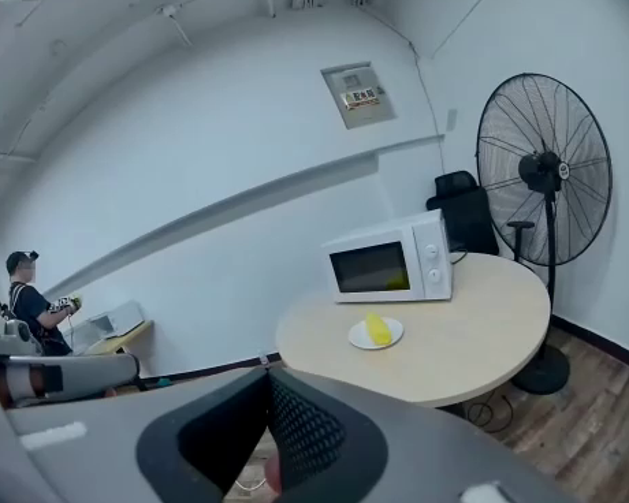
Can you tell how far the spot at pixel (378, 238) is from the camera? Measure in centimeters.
69.0
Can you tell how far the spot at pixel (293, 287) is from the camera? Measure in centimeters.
171.4
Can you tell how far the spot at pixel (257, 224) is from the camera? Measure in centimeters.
163.5
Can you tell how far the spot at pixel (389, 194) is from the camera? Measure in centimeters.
168.3
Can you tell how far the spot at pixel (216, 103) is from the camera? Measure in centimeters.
135.1
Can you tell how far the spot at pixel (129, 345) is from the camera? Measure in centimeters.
155.4
